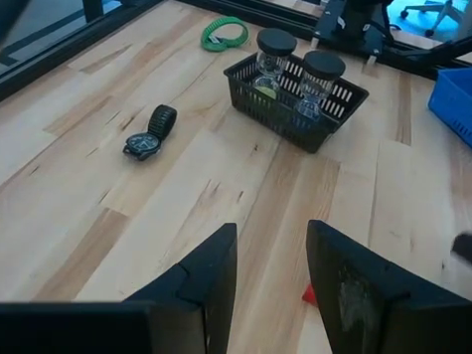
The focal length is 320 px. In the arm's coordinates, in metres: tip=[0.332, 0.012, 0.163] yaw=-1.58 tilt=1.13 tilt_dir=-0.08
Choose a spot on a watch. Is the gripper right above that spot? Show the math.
Watch: at (142, 146)
Spot straight below the gripper: below the image
Gap right in the image ≈ -0.102 m
Gap up in the image ≈ 0.200 m
Image right, in the arm's axes = (cos(yaw), sin(yaw)) = (cos(-1.58), sin(-1.58)) = (-0.009, -1.000)
Image up, in the arm's axes = (-sin(yaw), cos(yaw)) = (1.000, -0.009)
Move = gap right · image right + gap up · image up = -0.102 · (-0.009, -1.000) + 0.200 · (1.000, -0.009) = (0.201, 0.100) m
Goal = tip + move = (0.332, 0.012) + (0.201, 0.100) = (0.533, 0.112) m
Distance to move = √(0.201² + 0.100²) = 0.225 m
Lined up (within 0.02 m)? 0.225 ≥ 0.02, so no
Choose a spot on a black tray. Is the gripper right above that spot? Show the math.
Black tray: at (306, 131)
Spot straight below the gripper: below the image
Gap right in the image ≈ 0.078 m
Gap up in the image ≈ 0.239 m
Image right, in the arm's axes = (cos(yaw), sin(yaw)) = (cos(-1.58), sin(-1.58)) = (-0.009, -1.000)
Image up, in the arm's axes = (-sin(yaw), cos(yaw)) = (1.000, -0.009)
Move = gap right · image right + gap up · image up = 0.078 · (-0.009, -1.000) + 0.239 · (1.000, -0.009) = (0.238, -0.080) m
Goal = tip + move = (0.332, 0.012) + (0.238, -0.080) = (0.570, -0.068) m
Distance to move = √(0.238² + (-0.080)²) = 0.251 m
Lined up (within 0.02 m)? 0.251 ≥ 0.02, so no
